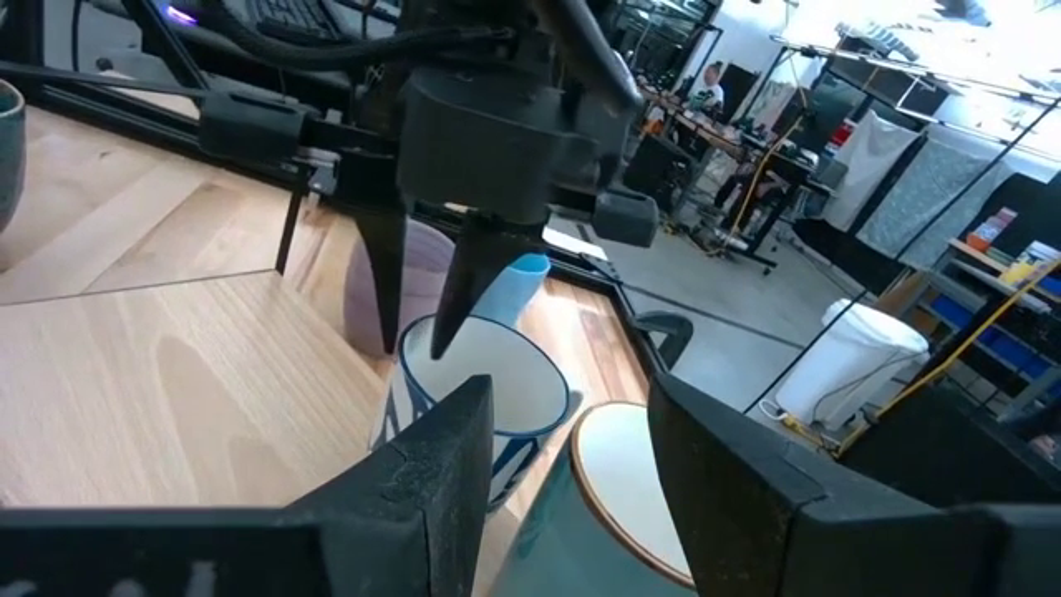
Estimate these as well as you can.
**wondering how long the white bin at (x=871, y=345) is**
65 cm.

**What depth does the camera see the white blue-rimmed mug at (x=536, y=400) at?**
27 cm.

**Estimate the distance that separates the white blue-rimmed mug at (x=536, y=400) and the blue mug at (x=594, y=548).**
9 cm.

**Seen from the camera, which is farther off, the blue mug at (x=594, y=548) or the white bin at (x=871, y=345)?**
The white bin.

